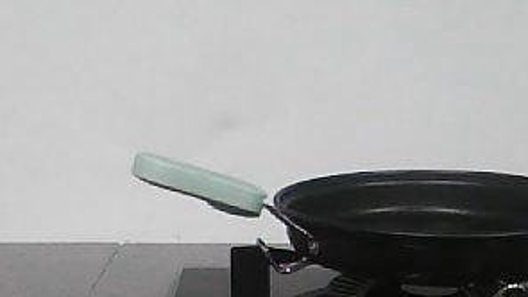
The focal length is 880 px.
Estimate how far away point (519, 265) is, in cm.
38.2
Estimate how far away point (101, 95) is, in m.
0.713
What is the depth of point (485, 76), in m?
0.706
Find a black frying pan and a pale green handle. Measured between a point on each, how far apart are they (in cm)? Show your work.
Black frying pan: at (403, 237), depth ≈ 37.5 cm
Pale green handle: at (231, 194), depth ≈ 37.5 cm
Difference in the image plane ≈ 7.6 cm
Depth difference = 37.5 - 37.5 = 0.0 cm
Straight-line distance = √(difference in the image plane² + depth difference²) = √(7.6² + 0.0²) = 7.6 cm
